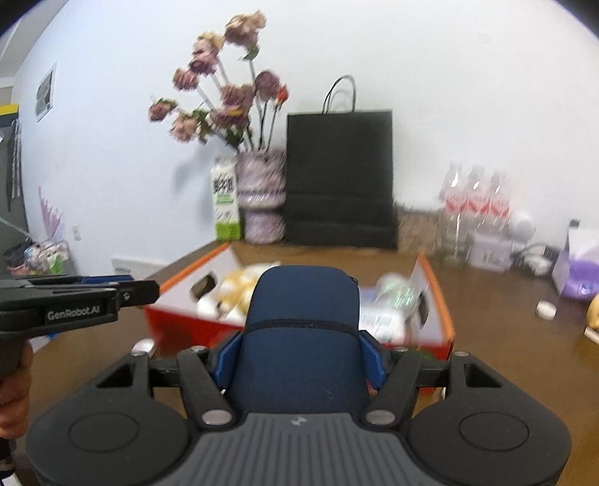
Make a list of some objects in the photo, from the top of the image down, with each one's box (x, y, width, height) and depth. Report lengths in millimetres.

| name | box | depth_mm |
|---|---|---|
| dried pink flower | [193, 31, 31, 24] | 448 |
| dried pink flower | [189, 51, 29, 24] | 436 |
| dried pink flower | [173, 68, 25, 23] | 517 |
| dried pink flower | [255, 70, 25, 31] | 493 |
| dried pink flower | [221, 84, 33, 28] | 500 |
| dried pink flower | [149, 99, 28, 23] | 572 |
| dried pink flower | [210, 107, 39, 22] | 526 |
| dried pink flower | [170, 113, 28, 30] | 548 |
| clear plastic bottle | [439, 162, 24, 40] | 572 |
| clear plastic bottle | [465, 166, 24, 72] | 559 |
| clear plastic bottle | [440, 167, 28, 97] | 549 |
| clear plastic bottle | [485, 170, 26, 63] | 538 |
| yellow white plush toy | [197, 262, 83, 62] | 366 |

